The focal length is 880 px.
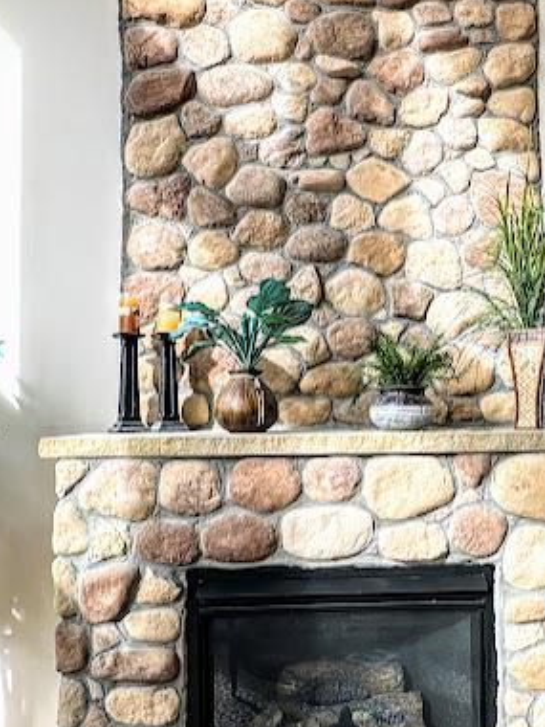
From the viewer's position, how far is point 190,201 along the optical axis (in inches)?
114

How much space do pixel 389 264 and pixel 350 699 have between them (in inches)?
53.0

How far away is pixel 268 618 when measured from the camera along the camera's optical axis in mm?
2385

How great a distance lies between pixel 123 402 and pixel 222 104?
1054mm

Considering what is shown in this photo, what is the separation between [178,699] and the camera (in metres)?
2.29

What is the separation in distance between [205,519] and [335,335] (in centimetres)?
81

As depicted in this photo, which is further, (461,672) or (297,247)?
(297,247)

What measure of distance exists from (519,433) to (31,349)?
1.59 m

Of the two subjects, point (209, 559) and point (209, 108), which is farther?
point (209, 108)

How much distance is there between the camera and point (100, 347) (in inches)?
115

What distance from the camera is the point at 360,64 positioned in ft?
9.52

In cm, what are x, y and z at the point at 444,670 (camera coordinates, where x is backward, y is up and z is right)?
(-238, -86, 48)

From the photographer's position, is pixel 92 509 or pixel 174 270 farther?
pixel 174 270

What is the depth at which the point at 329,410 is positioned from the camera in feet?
9.28

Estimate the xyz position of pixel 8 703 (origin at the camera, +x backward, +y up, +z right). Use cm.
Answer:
(-287, -110, -85)

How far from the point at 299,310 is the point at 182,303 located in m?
0.43

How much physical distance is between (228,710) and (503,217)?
1.68 m

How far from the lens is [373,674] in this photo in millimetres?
2414

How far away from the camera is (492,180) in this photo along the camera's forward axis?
287 cm

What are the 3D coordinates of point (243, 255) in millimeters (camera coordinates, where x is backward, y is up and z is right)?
(-2875, 346, -88)

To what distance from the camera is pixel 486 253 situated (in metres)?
2.84
